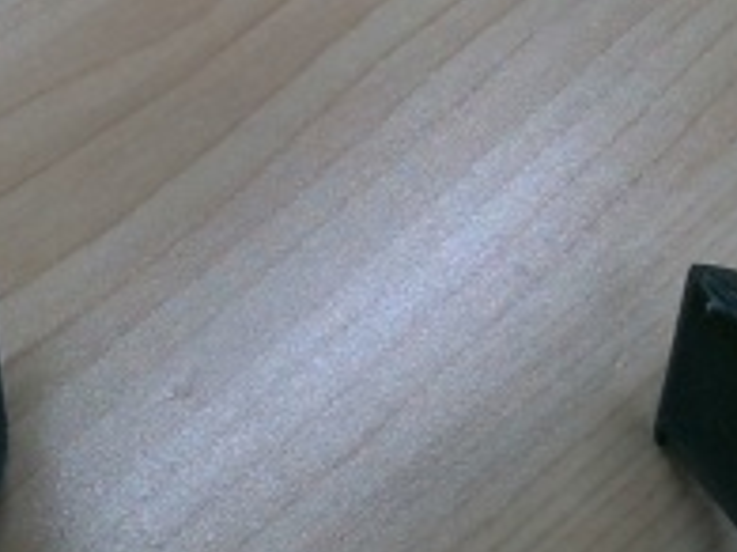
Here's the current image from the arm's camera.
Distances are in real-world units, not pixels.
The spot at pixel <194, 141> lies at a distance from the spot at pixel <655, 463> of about seventy-eight millimetres.
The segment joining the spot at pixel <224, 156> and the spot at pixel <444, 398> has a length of forty-eight millimetres.
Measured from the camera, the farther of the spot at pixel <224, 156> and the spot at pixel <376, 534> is the spot at pixel <224, 156>.
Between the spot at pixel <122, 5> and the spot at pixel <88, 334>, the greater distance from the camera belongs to the spot at pixel <122, 5>.
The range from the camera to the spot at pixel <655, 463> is one hundred nine millimetres.
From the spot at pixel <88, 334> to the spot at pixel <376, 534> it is forty-five millimetres.
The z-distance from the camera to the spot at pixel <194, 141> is one hundred twenty-one millimetres.
